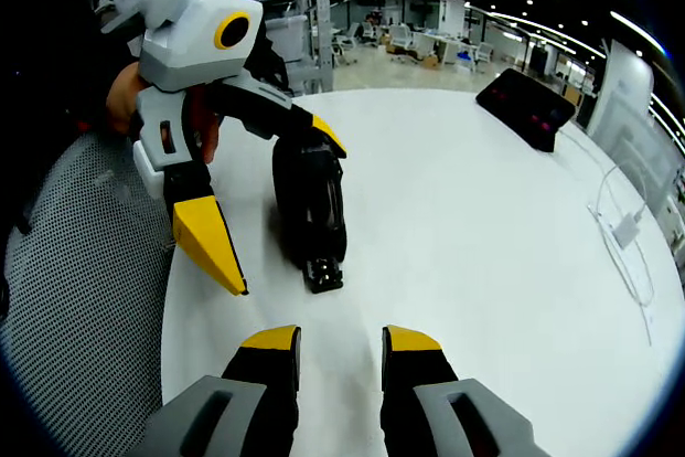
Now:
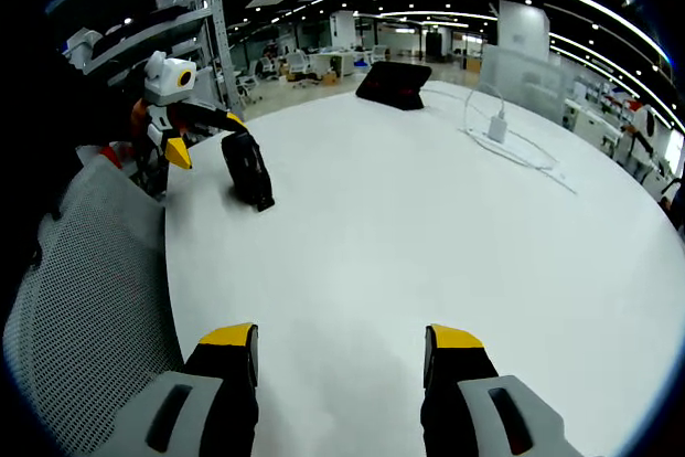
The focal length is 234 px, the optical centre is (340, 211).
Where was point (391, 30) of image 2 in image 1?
[498, 31]
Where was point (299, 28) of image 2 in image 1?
[407, 3]
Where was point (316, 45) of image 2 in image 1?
[421, 24]
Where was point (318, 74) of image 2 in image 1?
[419, 54]
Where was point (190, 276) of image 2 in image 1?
[183, 353]
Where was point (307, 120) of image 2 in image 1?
[413, 120]
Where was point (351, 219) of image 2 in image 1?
hidden
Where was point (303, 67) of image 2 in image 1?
[406, 43]
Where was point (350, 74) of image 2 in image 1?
[452, 63]
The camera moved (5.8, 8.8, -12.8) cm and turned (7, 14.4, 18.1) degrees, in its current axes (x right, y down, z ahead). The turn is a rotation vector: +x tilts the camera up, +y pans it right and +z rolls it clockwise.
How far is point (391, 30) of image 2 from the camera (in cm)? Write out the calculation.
Same point in image 1: (498, 31)
Lens distortion: too large to triangulate
Depth by eye ≈ 445.0 cm
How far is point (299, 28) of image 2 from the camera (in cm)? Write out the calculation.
Same point in image 1: (407, 3)
Lens distortion: too large to triangulate
Depth by eye ≈ 456.8 cm
